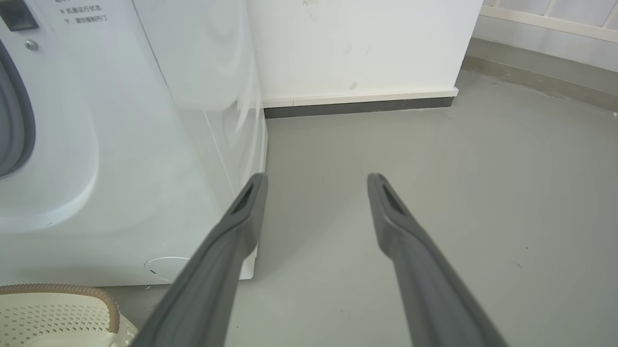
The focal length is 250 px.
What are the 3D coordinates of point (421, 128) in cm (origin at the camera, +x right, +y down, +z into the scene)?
(38.0, -15.5, 84.9)

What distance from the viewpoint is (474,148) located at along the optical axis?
2.512ft

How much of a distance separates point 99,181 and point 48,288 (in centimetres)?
23.9

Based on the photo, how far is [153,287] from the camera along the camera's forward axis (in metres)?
0.506

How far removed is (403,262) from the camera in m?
0.077

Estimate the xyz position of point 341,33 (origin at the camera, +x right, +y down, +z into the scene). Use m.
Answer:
(0.095, -0.413, 0.731)

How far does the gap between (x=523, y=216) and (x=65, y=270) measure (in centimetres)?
94.6

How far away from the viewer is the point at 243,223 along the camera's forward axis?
0.086 m

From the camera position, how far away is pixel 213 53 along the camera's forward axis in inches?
13.20

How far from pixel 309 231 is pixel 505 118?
817 millimetres

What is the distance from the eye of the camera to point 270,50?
762mm

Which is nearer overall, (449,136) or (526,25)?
(449,136)

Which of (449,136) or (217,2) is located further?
(449,136)

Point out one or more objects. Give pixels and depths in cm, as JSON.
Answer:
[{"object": "washer", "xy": [140, 138], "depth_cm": 24.2}]

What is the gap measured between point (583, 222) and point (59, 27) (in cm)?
94.9

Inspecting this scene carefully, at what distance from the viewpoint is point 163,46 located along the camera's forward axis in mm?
208

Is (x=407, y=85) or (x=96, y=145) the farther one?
(x=407, y=85)

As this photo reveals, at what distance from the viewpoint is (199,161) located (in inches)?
10.78
